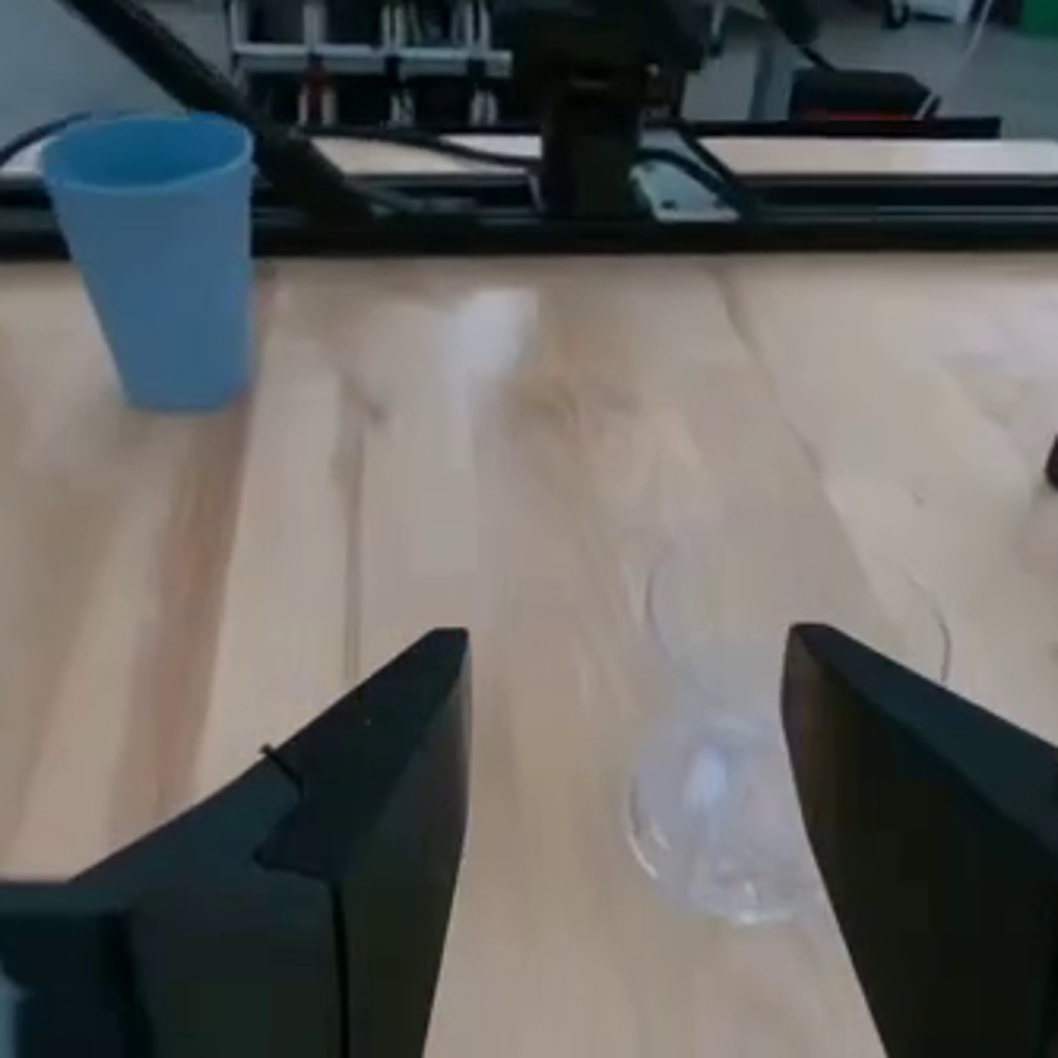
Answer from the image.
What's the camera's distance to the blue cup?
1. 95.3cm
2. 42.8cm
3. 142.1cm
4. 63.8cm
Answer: 2
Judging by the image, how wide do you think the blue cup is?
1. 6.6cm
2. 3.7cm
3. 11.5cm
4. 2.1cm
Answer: 1
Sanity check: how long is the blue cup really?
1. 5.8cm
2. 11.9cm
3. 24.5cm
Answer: 2
